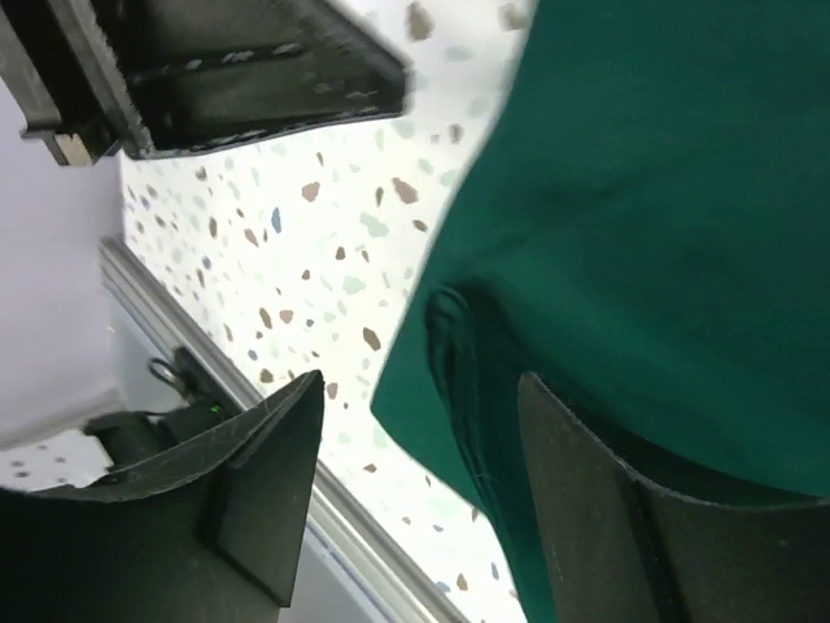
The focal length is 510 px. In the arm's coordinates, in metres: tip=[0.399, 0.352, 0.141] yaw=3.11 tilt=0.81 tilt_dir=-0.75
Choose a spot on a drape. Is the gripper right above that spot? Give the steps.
Drape: pixel (623, 221)
Where the gripper would land: (537, 311)
Offset right in the image ≈ 0.028 m
Offset up in the image ≈ 0.039 m
Image right, in the arm's axes = (cos(yaw), sin(yaw)) = (cos(3.11), sin(3.11)) = (-1.000, 0.032)
Image up, in the arm's axes = (-sin(yaw), cos(yaw)) = (-0.032, -1.000)
Move = offset right · image right + offset up · image up = 0.028 · (-1.000, 0.032) + 0.039 · (-0.032, -1.000) = (-0.029, -0.038) m
Goal = tip + move = (0.399, 0.352) + (-0.029, -0.038) = (0.370, 0.314) m
Length of the move = √((-0.029)² + (-0.038)²) = 0.048 m
Lined up (within 0.02 m)? 0.048 ≥ 0.02, so no
